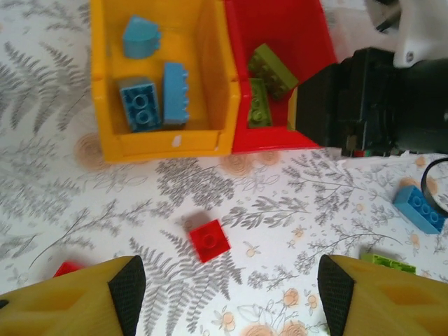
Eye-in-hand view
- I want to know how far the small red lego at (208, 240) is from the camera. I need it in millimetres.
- 259 mm
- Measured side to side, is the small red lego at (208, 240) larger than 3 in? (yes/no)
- No
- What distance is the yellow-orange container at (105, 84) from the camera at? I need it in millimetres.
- 213 mm
